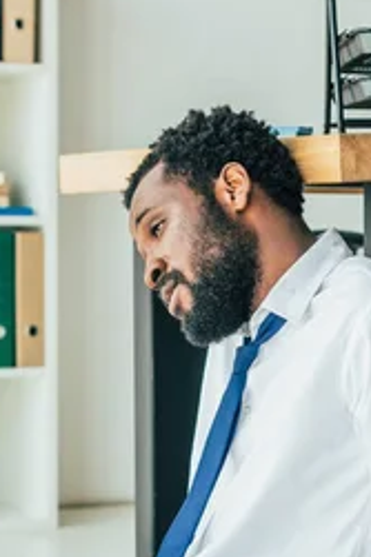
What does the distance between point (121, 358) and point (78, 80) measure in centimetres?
83

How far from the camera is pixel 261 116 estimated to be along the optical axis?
5.27m

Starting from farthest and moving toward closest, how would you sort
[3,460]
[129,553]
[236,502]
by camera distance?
[3,460] > [129,553] > [236,502]

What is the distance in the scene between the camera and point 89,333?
17.0 ft

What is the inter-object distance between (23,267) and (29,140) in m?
0.38

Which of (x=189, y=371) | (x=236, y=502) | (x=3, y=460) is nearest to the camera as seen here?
(x=236, y=502)

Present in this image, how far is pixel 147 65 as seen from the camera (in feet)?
17.2

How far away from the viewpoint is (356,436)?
206cm

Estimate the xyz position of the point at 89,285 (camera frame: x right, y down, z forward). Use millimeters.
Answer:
(-284, 20, 5177)

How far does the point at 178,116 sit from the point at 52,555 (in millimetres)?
1590

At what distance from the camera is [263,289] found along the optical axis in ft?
7.18

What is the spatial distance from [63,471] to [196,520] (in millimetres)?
3105

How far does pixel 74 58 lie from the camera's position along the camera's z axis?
5.15 metres

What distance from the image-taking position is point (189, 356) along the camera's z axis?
9.16 feet

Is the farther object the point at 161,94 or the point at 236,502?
the point at 161,94

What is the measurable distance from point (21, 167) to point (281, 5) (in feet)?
3.39

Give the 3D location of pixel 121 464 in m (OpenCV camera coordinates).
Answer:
(-0.19, 0.56, 5.23)

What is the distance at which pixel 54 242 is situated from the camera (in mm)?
4746

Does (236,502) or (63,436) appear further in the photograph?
(63,436)

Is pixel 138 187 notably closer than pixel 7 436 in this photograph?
Yes

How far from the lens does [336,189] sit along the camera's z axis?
2760 mm

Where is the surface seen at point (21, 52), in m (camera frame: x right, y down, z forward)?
(-0.45, -0.62, 4.77)

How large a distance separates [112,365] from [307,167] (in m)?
2.96
